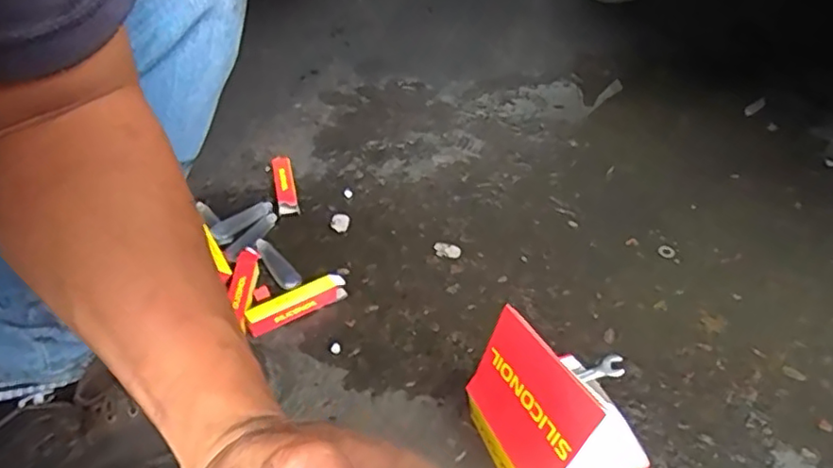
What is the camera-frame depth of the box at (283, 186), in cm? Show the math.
Edge pixels: (279, 156), (289, 214)
Physical size parallel to the image plane ≈ 8.6 cm
Size in pixels = √((289 - 279)² + (214 - 156)²) = 59 px
Focal length ≈ 610 px
Distance = focal length × physical size / size in pixels = 610 × 8.6 / 59 = 88.9 cm
